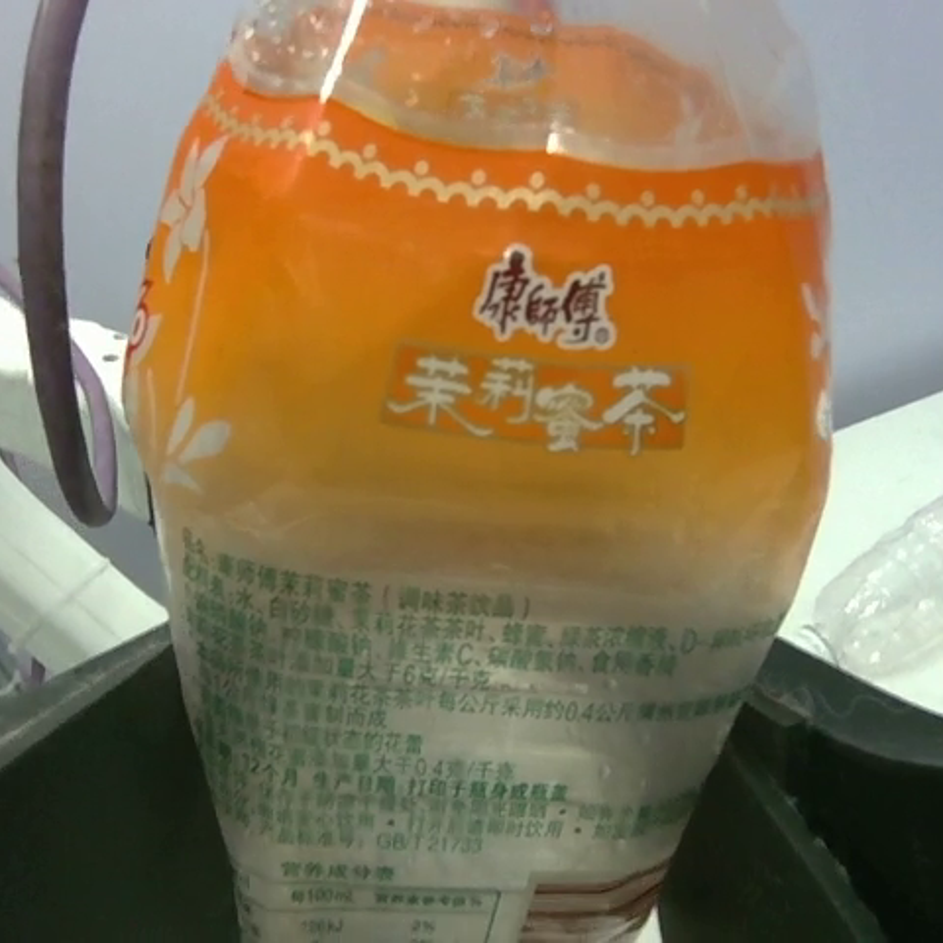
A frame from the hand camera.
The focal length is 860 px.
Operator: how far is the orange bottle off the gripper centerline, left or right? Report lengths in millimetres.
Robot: right by 3 millimeters
